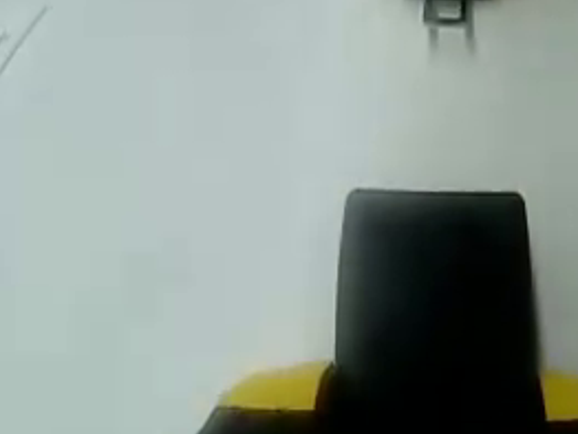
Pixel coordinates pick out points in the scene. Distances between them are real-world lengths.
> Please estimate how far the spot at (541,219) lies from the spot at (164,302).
The distance is about 13.6 cm.
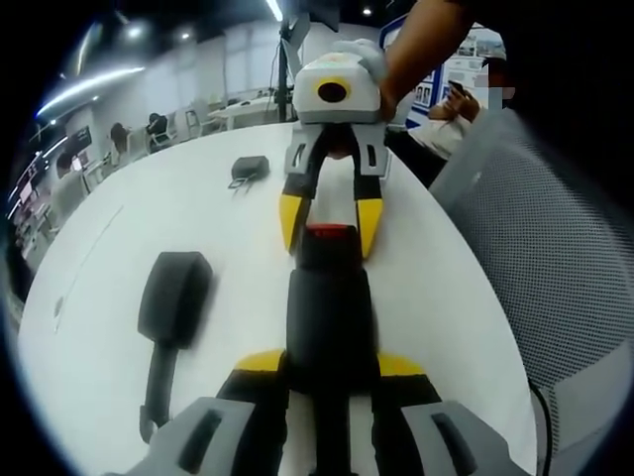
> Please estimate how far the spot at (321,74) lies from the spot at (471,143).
The distance is about 23.0 cm.
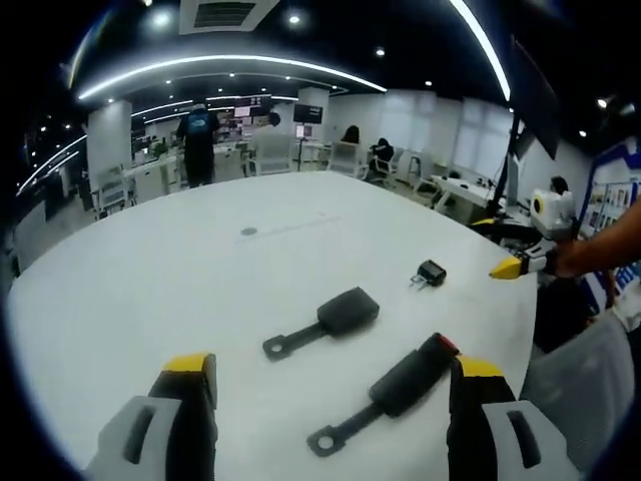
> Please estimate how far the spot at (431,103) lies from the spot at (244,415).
The distance is about 619.1 cm.
